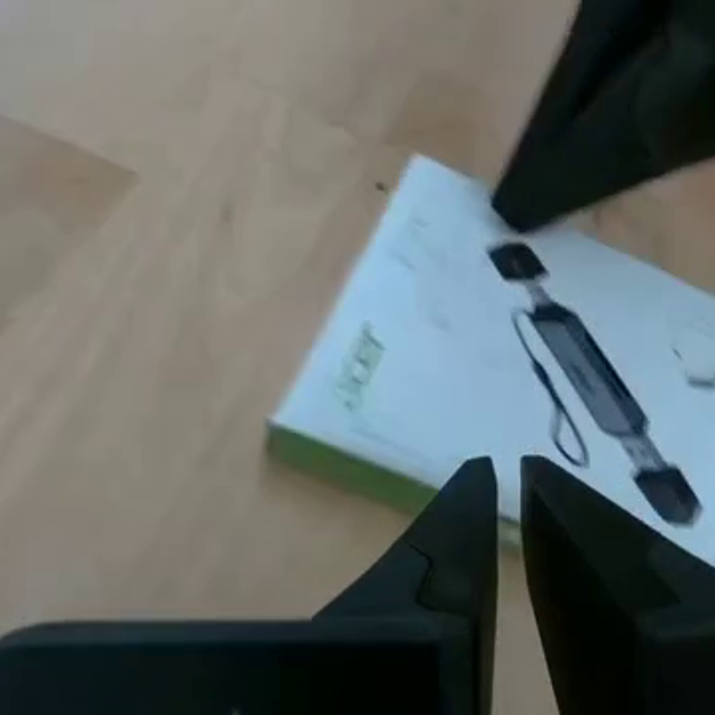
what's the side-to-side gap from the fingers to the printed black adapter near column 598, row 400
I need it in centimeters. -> Right: 2.5 cm
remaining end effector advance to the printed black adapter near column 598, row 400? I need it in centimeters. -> 3.8 cm
